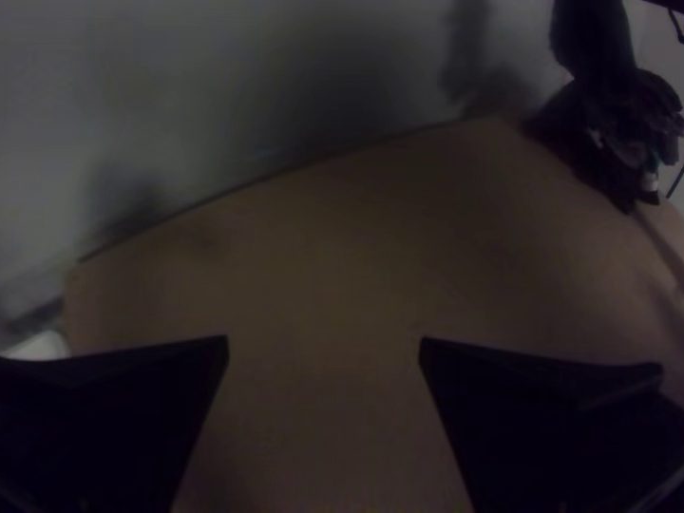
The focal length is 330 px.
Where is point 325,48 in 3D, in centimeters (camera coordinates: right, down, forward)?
(-2.4, -36.9, 49.9)

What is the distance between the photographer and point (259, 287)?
379 millimetres

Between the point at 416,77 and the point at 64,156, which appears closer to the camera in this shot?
the point at 64,156

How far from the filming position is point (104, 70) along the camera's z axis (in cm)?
33.5

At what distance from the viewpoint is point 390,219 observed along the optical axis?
44.3 cm

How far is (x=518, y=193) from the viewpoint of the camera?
0.482m

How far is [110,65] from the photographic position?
335 millimetres

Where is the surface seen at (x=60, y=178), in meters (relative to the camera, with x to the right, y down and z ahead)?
(-0.485, -0.141, 0.400)

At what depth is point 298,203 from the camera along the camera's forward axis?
1.527 ft

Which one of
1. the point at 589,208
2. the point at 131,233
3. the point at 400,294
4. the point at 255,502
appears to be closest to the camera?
the point at 255,502

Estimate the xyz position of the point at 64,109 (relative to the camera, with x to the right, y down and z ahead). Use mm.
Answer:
(-427, -235, 333)

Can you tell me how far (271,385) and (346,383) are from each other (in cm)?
7.5

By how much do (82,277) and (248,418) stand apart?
0.353 meters

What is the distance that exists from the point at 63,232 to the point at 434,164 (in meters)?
0.705

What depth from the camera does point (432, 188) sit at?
484 millimetres

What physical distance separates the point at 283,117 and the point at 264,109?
1.67 inches

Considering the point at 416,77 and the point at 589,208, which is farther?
the point at 416,77

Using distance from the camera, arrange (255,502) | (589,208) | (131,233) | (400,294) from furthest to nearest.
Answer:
(131,233) → (589,208) → (400,294) → (255,502)

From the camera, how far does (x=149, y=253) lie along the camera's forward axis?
0.416 m

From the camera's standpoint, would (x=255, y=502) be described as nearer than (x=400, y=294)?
Yes

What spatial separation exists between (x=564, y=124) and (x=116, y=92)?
2.629 feet

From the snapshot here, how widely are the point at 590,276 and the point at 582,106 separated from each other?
1.157 feet

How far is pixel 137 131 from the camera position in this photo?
0.438 meters
